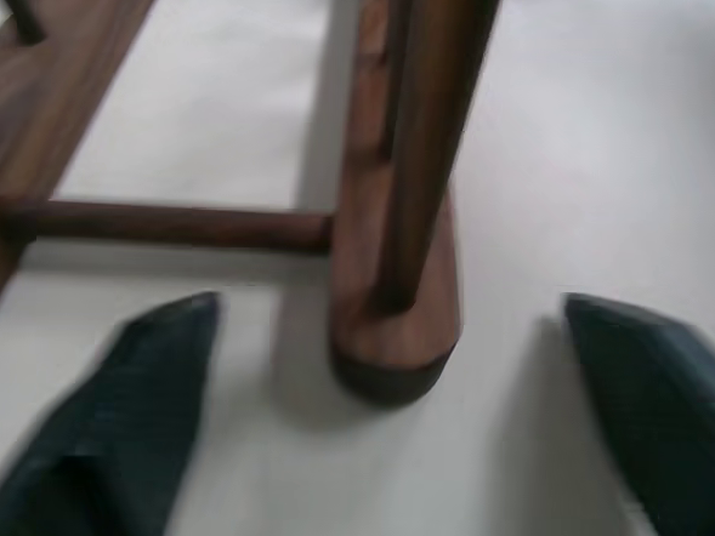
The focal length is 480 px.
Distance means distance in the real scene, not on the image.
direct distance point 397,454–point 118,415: 5 cm
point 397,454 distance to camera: 9 cm
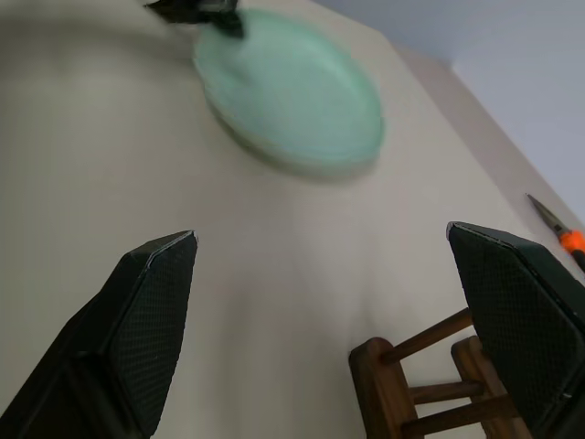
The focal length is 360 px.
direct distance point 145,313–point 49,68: 25 cm
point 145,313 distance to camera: 7 cm
